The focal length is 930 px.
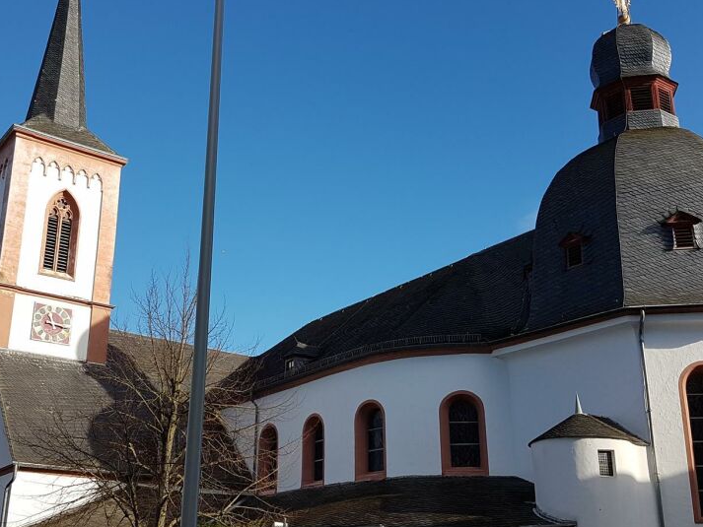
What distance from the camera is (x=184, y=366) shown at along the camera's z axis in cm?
2284

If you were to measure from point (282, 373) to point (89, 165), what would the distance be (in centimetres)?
1308

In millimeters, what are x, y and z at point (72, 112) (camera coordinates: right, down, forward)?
(-12052, -6512, 39741)

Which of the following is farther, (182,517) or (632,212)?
(632,212)

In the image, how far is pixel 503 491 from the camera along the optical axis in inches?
885

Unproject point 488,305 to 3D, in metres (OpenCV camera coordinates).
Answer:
(3.87, 1.21, 26.54)

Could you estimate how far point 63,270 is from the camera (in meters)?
35.8

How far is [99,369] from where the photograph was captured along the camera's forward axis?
112 feet

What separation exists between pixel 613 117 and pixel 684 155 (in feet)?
17.8

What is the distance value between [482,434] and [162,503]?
8.59 meters

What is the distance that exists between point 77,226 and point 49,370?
6.56 meters

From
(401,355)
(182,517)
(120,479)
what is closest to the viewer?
(182,517)

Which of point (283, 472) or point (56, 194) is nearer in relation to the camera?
point (283, 472)

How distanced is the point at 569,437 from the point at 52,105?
90.9 feet

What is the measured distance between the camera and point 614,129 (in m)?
29.2

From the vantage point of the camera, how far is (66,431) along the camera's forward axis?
2887 cm

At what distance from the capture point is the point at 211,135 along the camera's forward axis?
9.35 metres

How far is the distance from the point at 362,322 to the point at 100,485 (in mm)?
11620

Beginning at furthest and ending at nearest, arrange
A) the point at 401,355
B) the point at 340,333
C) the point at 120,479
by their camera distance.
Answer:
the point at 340,333 > the point at 401,355 > the point at 120,479

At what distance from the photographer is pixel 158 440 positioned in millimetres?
21894

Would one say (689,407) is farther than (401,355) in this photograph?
No

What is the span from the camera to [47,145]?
36.9 m

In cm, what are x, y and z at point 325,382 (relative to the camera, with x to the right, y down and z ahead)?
(-77, 353, 2743)
